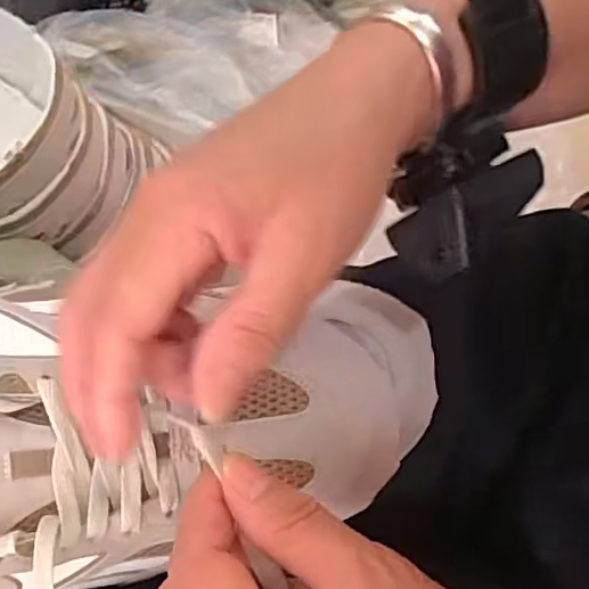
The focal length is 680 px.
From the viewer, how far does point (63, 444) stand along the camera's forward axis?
250 mm

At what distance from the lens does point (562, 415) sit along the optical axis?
12.67 inches

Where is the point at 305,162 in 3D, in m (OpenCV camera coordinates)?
(0.002, -0.035, 0.211)

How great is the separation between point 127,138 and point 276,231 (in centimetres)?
47.2

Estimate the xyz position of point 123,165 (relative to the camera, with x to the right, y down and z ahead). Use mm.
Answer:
(-154, -108, 623)

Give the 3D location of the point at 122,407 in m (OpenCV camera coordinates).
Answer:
(-0.054, 0.035, 0.205)

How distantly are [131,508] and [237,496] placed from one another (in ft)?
0.239

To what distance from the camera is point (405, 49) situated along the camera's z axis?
0.241m

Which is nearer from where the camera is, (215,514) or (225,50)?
(215,514)

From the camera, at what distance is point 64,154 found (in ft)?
1.884

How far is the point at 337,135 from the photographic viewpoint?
0.217 meters

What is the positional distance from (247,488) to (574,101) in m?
0.211

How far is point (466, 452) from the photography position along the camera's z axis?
1.057 ft

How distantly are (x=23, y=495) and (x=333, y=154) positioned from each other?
165mm

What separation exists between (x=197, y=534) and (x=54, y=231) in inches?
17.53

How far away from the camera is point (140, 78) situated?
0.799 meters

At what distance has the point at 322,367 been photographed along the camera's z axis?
27.7cm

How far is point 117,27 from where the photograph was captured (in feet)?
2.713

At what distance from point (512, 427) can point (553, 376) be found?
29mm
